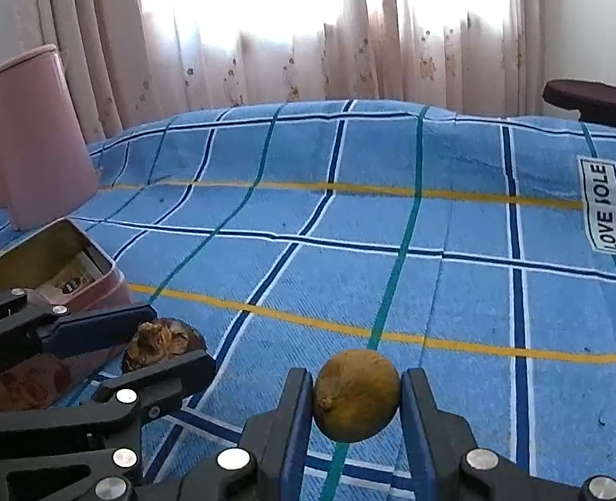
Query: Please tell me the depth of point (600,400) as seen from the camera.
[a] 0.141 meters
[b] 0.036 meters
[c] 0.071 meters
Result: [a] 0.141 meters
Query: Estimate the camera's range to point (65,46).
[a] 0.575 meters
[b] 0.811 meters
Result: [b] 0.811 meters
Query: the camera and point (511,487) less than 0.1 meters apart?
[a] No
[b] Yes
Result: [b] Yes
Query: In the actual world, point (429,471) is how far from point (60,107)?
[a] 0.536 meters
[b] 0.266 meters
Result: [a] 0.536 meters
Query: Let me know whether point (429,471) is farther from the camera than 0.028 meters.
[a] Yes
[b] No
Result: [a] Yes
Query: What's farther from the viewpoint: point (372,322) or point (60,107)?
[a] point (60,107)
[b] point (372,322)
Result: [a] point (60,107)
